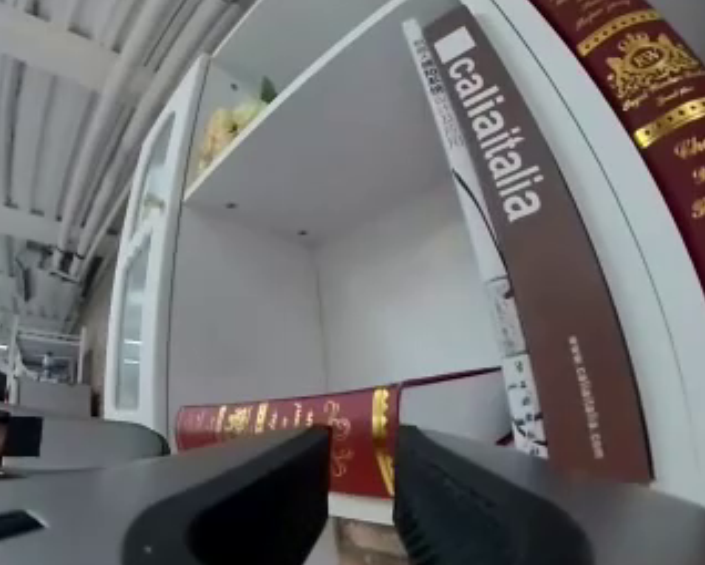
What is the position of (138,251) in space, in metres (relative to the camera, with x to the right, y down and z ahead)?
(-0.341, -0.047, 0.485)

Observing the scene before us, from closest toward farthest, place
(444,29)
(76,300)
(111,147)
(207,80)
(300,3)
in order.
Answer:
(444,29)
(300,3)
(207,80)
(111,147)
(76,300)

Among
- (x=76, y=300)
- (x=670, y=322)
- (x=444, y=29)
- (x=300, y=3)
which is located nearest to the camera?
(x=670, y=322)

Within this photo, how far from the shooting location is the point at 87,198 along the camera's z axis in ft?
5.613

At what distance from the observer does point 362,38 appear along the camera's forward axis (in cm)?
22.8

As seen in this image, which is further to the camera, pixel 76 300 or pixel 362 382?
pixel 76 300

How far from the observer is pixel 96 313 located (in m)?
2.443

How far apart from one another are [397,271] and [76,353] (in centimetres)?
317.2

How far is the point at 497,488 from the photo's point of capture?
0.220 feet

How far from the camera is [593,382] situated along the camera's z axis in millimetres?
93

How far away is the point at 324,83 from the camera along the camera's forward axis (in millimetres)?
266

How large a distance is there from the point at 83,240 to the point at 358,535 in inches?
101.00

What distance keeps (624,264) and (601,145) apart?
0.049 m

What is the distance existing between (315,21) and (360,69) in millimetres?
334

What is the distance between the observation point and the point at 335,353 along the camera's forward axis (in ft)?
1.654

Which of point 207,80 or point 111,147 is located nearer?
point 207,80

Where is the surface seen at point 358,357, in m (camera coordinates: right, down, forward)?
(0.008, 0.108, 0.474)

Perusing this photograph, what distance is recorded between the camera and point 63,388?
1795 millimetres

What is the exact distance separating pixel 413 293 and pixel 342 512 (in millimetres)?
312

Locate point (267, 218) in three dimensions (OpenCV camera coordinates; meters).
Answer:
(-0.123, -0.092, 0.468)

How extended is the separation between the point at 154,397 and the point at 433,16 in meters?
0.434

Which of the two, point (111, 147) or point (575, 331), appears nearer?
point (575, 331)

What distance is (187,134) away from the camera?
0.439 metres
